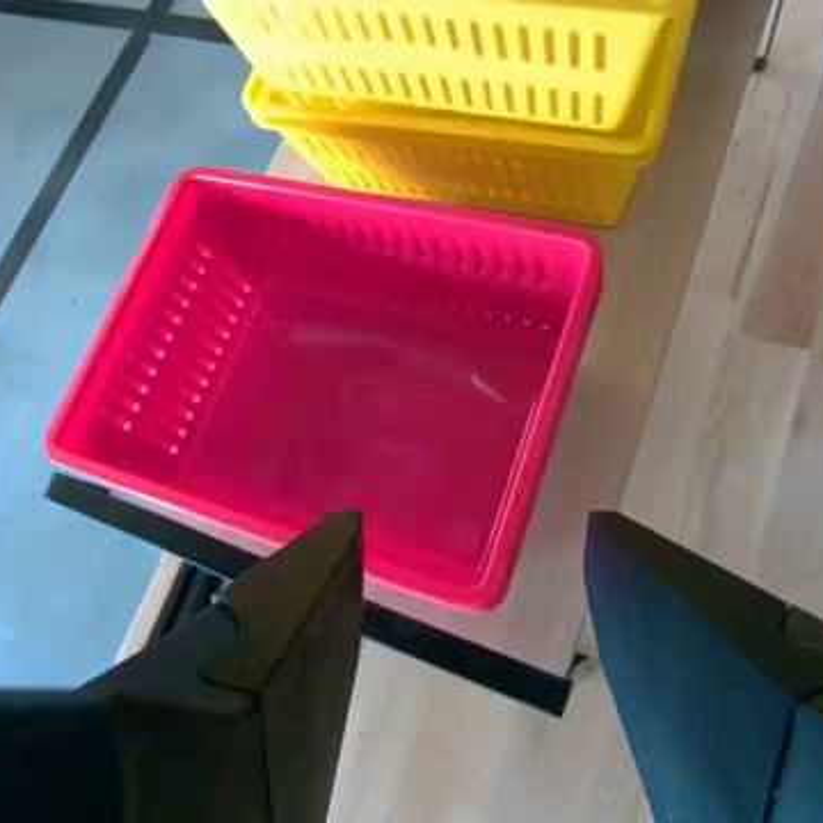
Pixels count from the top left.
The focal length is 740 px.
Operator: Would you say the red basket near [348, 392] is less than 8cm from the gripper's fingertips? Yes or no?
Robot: no
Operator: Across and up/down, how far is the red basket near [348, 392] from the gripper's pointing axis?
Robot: left 3.9cm; down 3.3cm
